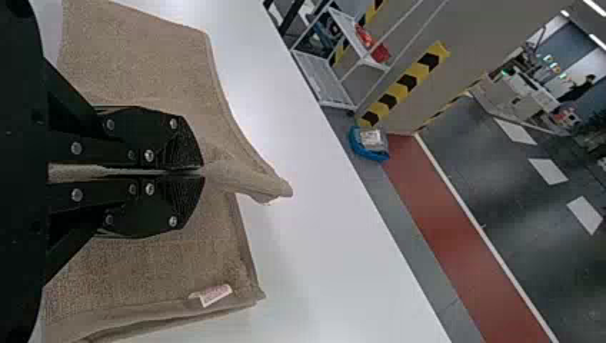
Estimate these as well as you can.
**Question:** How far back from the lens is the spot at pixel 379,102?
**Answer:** 8ft.

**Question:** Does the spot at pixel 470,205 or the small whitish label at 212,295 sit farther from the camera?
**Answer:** The spot at pixel 470,205.

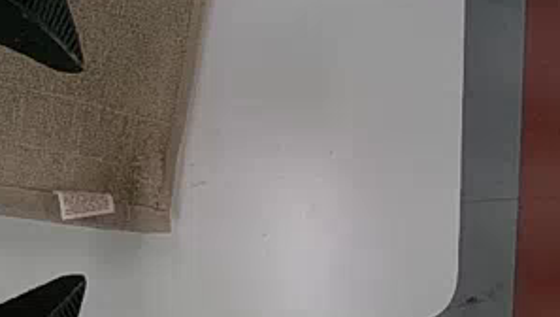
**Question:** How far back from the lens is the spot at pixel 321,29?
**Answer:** 1ft.

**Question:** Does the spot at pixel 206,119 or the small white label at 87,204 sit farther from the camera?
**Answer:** The spot at pixel 206,119.

